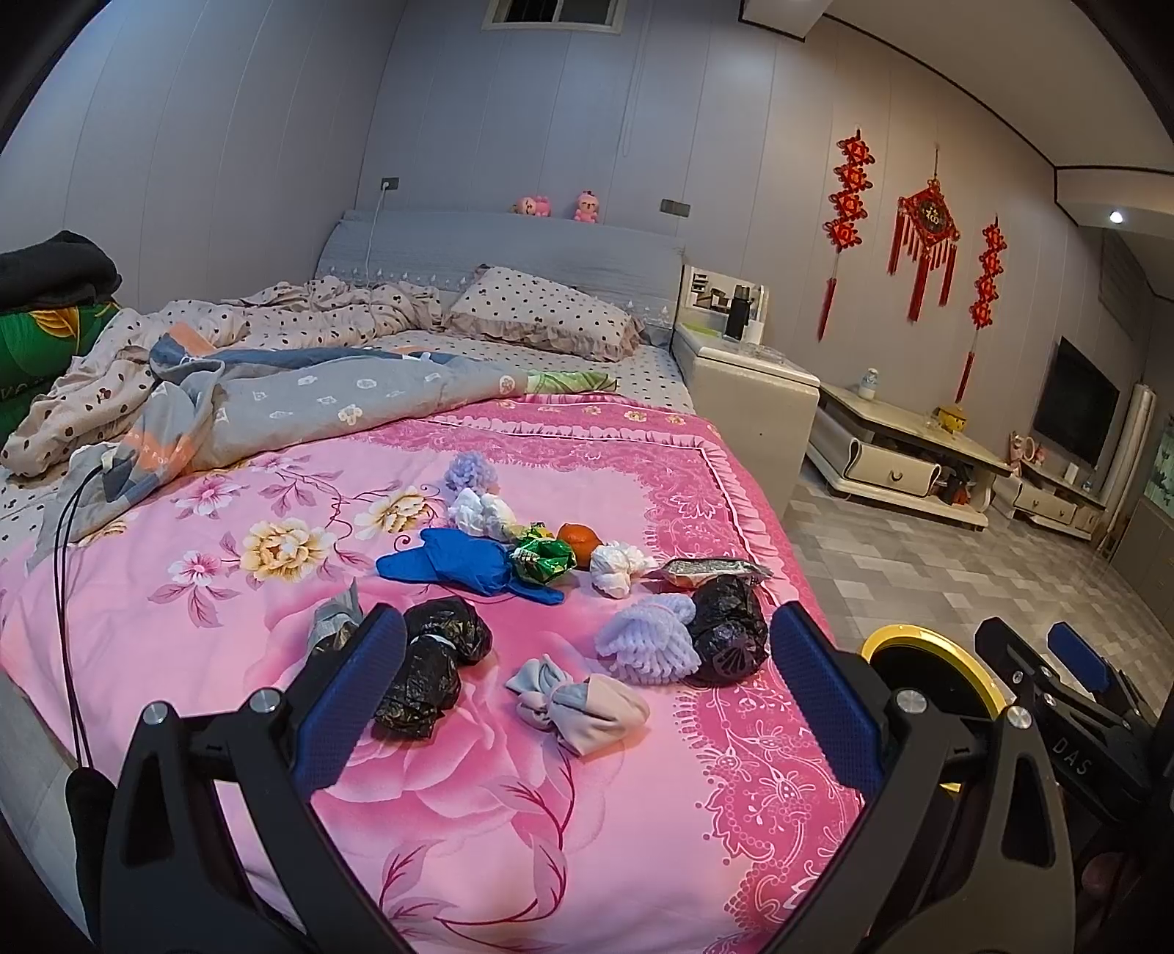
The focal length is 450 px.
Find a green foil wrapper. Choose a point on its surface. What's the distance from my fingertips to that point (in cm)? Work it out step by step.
Where the fingertips would meet: at (588, 594), depth ≈ 13.1 cm
Green foil wrapper: at (544, 558), depth ≈ 39.5 cm
Forward = object depth − fingertip depth = 39.5 − 13.1 = 26.4 cm
Right of the fingertips ≈ -4.0 cm
Down from the fingertips ≈ 3.7 cm
Total distance = √(forward² + right² + down²) = √(26.4² + (-4.0)² + 3.7²) = 27.0 cm
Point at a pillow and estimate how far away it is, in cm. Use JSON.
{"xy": [507, 306], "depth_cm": 176.0}
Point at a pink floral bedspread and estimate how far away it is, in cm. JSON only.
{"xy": [695, 833], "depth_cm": 18.7}
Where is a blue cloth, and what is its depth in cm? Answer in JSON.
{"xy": [450, 555], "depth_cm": 40.2}
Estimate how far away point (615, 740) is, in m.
0.245
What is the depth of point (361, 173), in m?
2.116
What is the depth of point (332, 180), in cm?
188.8
